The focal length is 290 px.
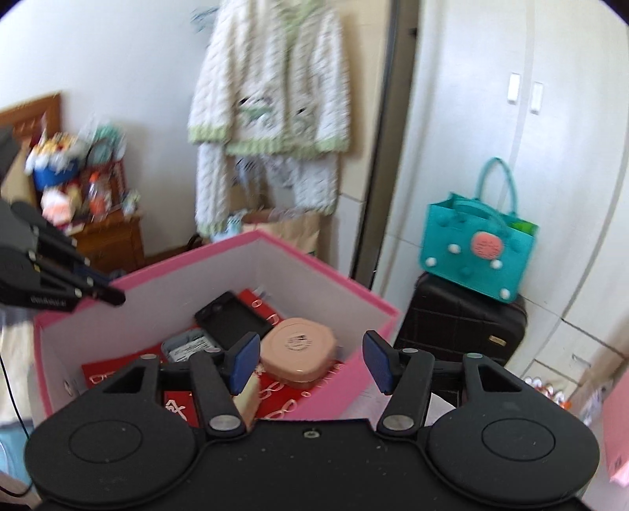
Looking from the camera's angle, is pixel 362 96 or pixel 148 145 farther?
pixel 148 145

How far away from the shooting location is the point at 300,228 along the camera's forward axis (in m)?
1.161

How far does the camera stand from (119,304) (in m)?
0.248

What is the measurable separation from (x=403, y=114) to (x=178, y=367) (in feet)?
3.530

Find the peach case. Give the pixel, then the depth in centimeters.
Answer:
(298, 349), 29.1 centimeters

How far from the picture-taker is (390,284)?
3.598ft

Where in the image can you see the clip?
(247, 397)

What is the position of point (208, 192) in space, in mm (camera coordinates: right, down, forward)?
(-348, -275, 930)

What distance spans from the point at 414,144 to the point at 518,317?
2.007ft

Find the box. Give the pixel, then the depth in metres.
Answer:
[334,275], 0.302 metres

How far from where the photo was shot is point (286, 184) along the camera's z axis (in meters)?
1.397

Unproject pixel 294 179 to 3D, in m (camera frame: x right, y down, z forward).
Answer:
(-0.068, -0.396, 1.188)

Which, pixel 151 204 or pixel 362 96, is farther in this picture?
pixel 151 204

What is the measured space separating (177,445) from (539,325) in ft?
3.476

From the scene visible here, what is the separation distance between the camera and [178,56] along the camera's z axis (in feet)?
3.303

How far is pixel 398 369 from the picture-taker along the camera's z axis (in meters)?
0.093

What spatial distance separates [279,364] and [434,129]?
0.834 meters

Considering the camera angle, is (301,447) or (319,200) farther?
(319,200)

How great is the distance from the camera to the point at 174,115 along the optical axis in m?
1.177

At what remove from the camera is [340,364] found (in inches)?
11.96
